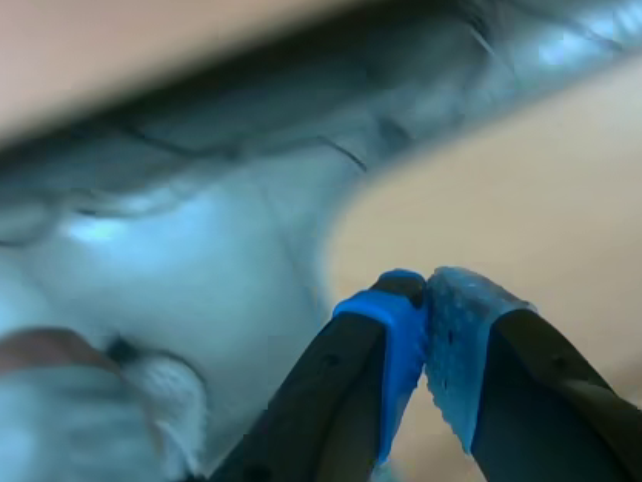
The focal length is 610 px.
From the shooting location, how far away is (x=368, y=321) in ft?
0.344

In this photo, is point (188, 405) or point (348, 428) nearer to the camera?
point (348, 428)

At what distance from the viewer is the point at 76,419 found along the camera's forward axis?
590mm

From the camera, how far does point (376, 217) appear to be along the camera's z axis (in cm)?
29.4

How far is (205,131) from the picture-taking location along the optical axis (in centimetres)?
49.4

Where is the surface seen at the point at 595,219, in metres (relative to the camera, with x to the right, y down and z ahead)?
(0.131, -0.010, 0.280)

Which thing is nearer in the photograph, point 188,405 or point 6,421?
point 6,421

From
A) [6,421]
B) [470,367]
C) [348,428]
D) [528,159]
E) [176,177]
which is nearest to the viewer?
[348,428]

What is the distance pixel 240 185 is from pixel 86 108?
0.709 meters

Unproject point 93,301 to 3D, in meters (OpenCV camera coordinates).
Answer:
(-0.400, 0.107, 1.098)

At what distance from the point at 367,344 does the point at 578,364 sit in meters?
0.033

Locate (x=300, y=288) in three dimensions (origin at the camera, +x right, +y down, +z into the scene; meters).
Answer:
(-0.033, 0.083, 1.051)

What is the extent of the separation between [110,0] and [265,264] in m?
0.768

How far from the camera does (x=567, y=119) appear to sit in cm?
27.4

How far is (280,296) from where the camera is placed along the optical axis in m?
1.058

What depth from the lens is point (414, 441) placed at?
1.018ft

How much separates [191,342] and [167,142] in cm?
65.4

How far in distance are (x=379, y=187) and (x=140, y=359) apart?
906 millimetres

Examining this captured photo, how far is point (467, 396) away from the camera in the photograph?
110 mm

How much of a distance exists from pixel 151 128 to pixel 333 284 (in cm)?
23.8

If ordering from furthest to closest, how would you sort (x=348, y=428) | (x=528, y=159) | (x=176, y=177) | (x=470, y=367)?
1. (x=176, y=177)
2. (x=528, y=159)
3. (x=470, y=367)
4. (x=348, y=428)

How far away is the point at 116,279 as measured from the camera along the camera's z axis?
3.564ft

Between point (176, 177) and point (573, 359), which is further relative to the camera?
point (176, 177)
